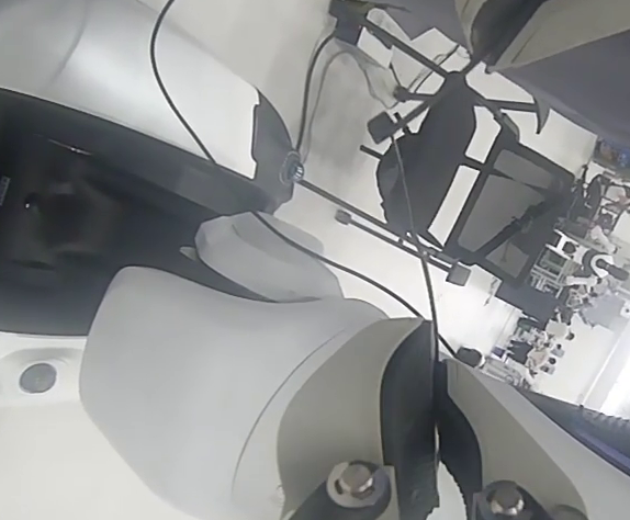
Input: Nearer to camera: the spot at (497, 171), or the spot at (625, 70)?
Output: the spot at (625, 70)
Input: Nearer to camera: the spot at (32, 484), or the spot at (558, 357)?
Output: the spot at (32, 484)
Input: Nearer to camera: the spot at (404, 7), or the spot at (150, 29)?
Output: the spot at (404, 7)
